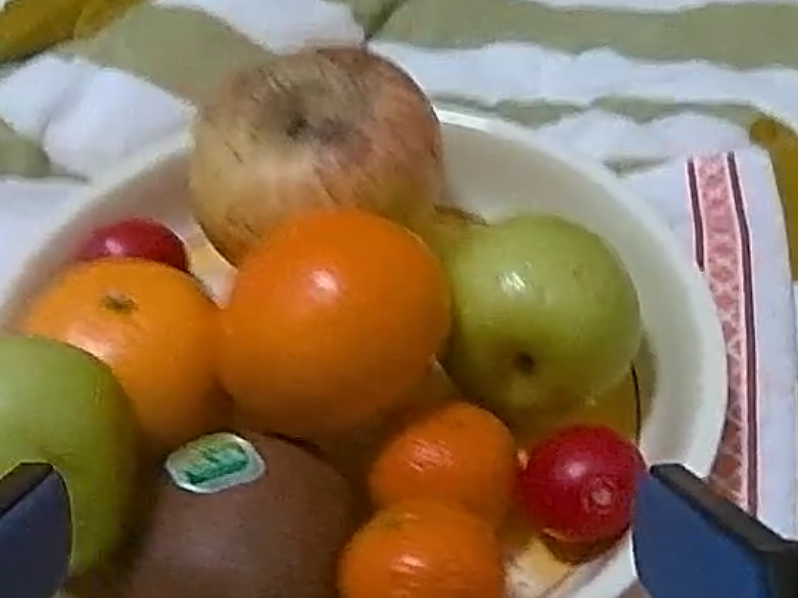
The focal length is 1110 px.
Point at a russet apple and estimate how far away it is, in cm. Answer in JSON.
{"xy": [318, 155], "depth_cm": 29.0}
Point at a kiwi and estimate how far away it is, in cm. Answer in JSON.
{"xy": [237, 547], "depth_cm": 22.7}
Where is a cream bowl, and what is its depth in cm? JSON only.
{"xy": [684, 303], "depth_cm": 28.4}
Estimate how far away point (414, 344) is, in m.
0.246
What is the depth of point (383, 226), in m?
0.259
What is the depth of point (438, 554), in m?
0.226
